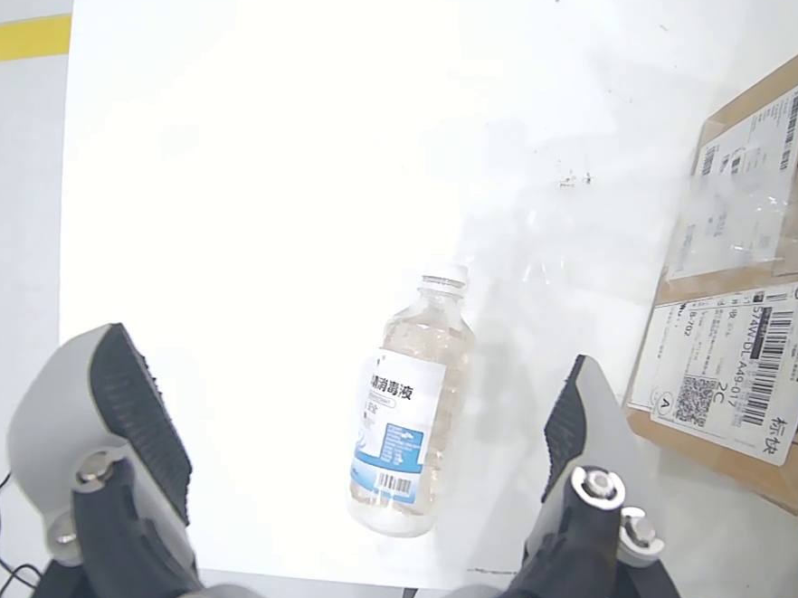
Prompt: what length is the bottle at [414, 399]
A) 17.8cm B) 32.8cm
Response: A) 17.8cm

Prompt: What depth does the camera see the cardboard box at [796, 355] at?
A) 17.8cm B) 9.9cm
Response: A) 17.8cm

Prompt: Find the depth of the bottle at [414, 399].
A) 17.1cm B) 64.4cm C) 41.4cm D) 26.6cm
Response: D) 26.6cm

